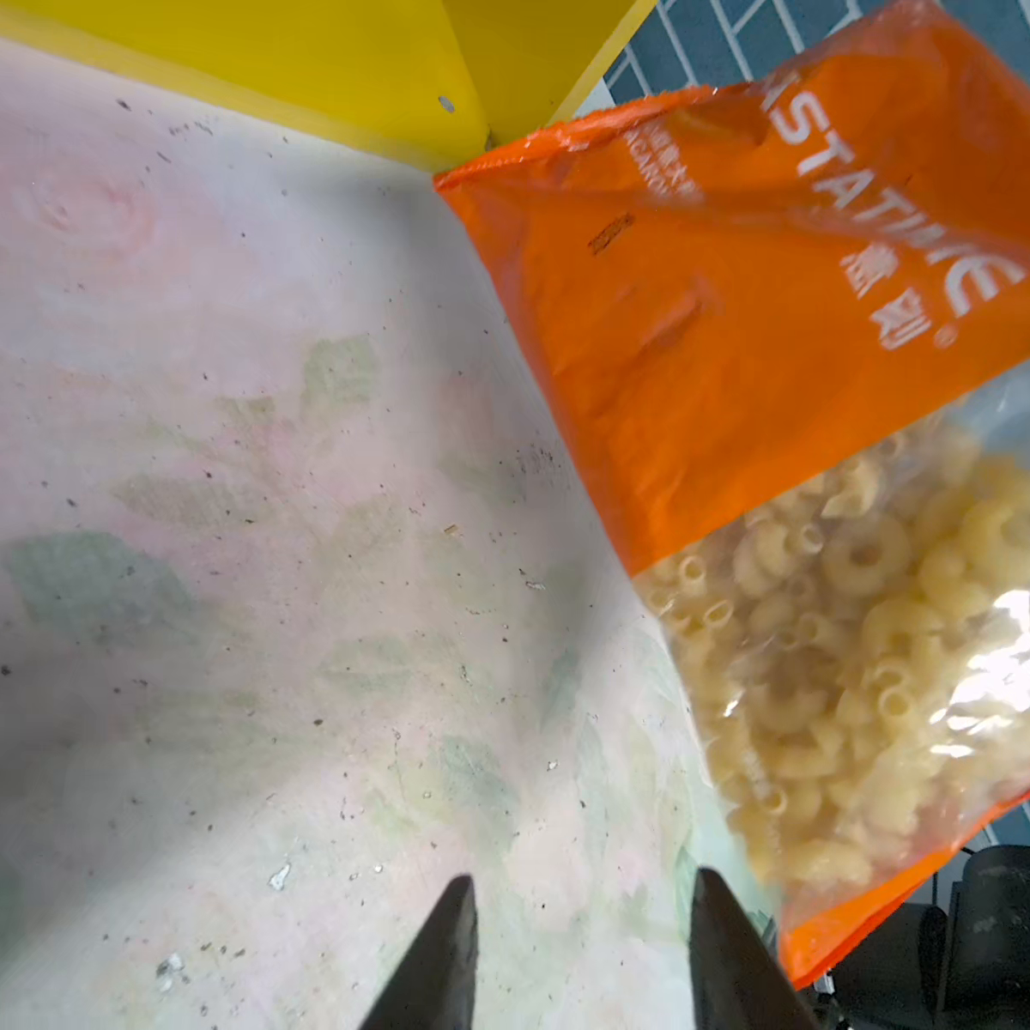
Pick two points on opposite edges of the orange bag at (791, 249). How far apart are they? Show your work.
Actual size ≈ 16.4 cm
Opposite edges: (556, 420), (1021, 83)
Size in the image = √((1021 − 556)² + (420 − 83)²) = 574 px
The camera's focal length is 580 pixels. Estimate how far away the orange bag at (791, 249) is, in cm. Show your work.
Depth = focal length × actual size ÷ size in the image = 580 × 16.4 ÷ 574 = 16.6 cm
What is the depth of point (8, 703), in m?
0.154
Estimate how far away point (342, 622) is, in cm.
21.8
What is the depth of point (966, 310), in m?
0.148
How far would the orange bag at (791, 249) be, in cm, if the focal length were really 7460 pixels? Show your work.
Depth = focal length × actual size ÷ size in the image = 7460 × 16.4 ÷ 574 = 213.1 cm
